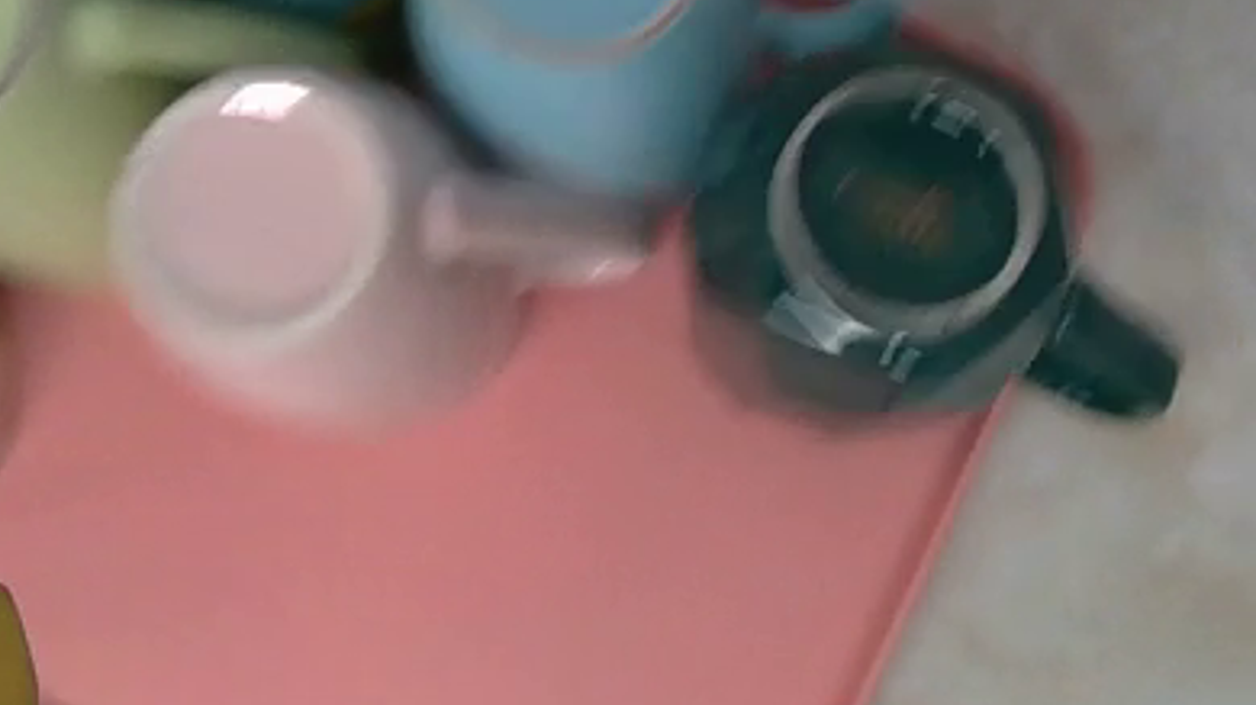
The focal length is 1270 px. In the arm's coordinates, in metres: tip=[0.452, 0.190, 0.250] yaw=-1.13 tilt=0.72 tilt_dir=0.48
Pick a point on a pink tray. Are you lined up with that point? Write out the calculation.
Pink tray: pixel (526, 661)
Where the gripper would land if lowered vertically: (676, 559)
Gap right in the picture ~ -0.037 m
Gap up in the picture ~ -0.025 m
Picture right, in the arm's axes = (cos(yaw), sin(yaw)) = (cos(-1.13), sin(-1.13)) = (0.427, -0.904)
Picture up, in the arm's axes = (-sin(yaw), cos(yaw)) = (0.904, 0.427)
Move = gap right * picture right + gap up * picture up = -0.037 * (0.427, -0.904) + (-0.025) * (0.904, 0.427) = (-0.038, 0.023) m
Goal = tip + move = (0.452, 0.190) + (-0.038, 0.023) = (0.414, 0.213) m
Length of the move = sqrt((-0.038)**2 + 0.023**2) = 0.044 m
Lined up (within 0.02 m)? 0.044 >= 0.02, so no
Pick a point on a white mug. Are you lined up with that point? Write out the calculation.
White mug: pixel (317, 259)
Where the gripper would land if lowered vertically: (676, 559)
Gap right in the picture ~ -0.064 m
Gap up in the picture ~ 0.056 m
Picture right, in the arm's axes = (cos(yaw), sin(yaw)) = (cos(-1.13), sin(-1.13)) = (0.427, -0.904)
Picture up, in the arm's axes = (-sin(yaw), cos(yaw)) = (0.904, 0.427)
Move = gap right * picture right + gap up * picture up = -0.064 * (0.427, -0.904) + 0.056 * (0.904, 0.427) = (0.023, 0.082) m
Goal = tip + move = (0.452, 0.190) + (0.023, 0.082) = (0.475, 0.272) m
Length of the move = sqrt(0.023**2 + 0.082**2) = 0.085 m
Lined up (within 0.02 m)? 0.085 >= 0.02, so no
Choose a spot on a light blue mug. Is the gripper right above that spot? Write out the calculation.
Light blue mug: pixel (590, 11)
Where the gripper would land if lowered vertically: (676, 559)
Gap right in the picture ~ -0.014 m
Gap up in the picture ~ 0.103 m
Picture right, in the arm's axes = (cos(yaw), sin(yaw)) = (cos(-1.13), sin(-1.13)) = (0.427, -0.904)
Picture up, in the arm's axes = (-sin(yaw), cos(yaw)) = (0.904, 0.427)
Move = gap right * picture right + gap up * picture up = -0.014 * (0.427, -0.904) + 0.103 * (0.904, 0.427) = (0.087, 0.057) m
Goal = tip + move = (0.452, 0.190) + (0.087, 0.057) = (0.539, 0.247) m
Length of the move = sqrt(0.087**2 + 0.057**2) = 0.104 m
Lined up (within 0.02 m)? 0.104 >= 0.02, so no
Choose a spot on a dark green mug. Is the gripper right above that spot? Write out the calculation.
Dark green mug: pixel (877, 220)
Where the gripper would land if lowered vertically: (676, 559)
Gap right in the picture ~ 0.037 m
Gap up in the picture ~ 0.060 m
Picture right, in the arm's axes = (cos(yaw), sin(yaw)) = (cos(-1.13), sin(-1.13)) = (0.427, -0.904)
Picture up, in the arm's axes = (-sin(yaw), cos(yaw)) = (0.904, 0.427)
Move = gap right * picture right + gap up * picture up = 0.037 * (0.427, -0.904) + 0.060 * (0.904, 0.427) = (0.070, -0.008) m
Goal = tip + move = (0.452, 0.190) + (0.070, -0.008) = (0.522, 0.182) m
Length of the move = sqrt(0.070**2 + (-0.008)**2) = 0.070 m
Lined up (within 0.02 m)? 0.070 >= 0.02, so no
